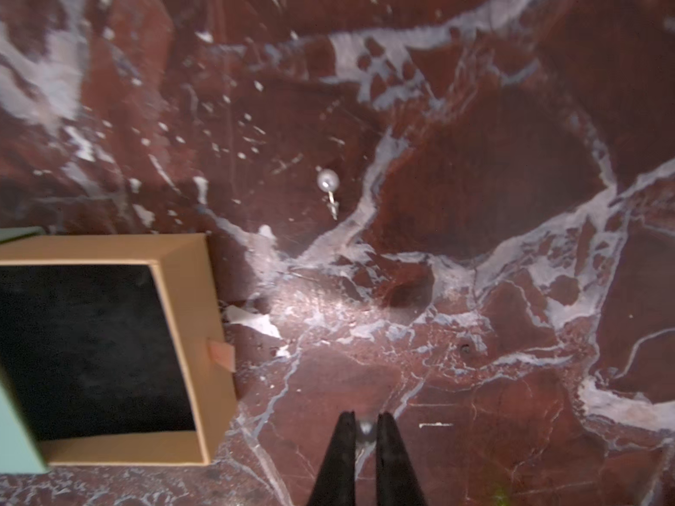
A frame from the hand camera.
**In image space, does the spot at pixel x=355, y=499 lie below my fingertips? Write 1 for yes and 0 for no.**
1

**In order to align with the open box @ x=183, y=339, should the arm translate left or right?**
Left

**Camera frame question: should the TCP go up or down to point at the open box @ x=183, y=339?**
Up

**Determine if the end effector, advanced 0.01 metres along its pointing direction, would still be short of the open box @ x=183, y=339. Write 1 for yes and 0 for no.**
1

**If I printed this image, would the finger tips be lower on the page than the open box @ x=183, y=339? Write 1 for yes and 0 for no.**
1

